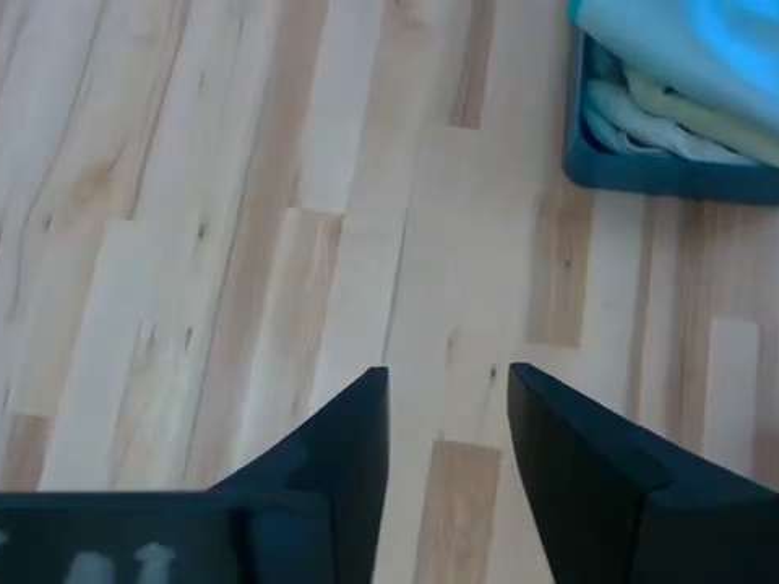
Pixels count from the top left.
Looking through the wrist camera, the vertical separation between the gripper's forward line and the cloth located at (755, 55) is 8.2 centimeters up.
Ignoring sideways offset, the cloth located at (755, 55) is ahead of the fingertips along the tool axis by 21.3 centimeters.
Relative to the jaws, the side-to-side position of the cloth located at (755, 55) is 18.3 centimeters to the right.
